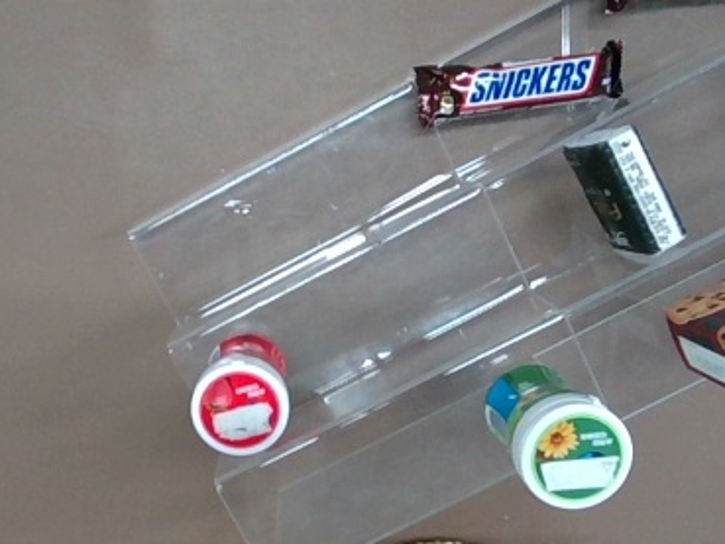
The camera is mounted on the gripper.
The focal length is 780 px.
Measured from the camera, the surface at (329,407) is 56.9 centimeters away.
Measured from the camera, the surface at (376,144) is 56.9 centimeters away.
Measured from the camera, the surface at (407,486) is 51.1 centimeters away.
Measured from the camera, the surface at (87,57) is 54.8 centimeters away.
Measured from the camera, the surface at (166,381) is 58.4 centimeters away.
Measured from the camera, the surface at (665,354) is 49.6 centimeters away.
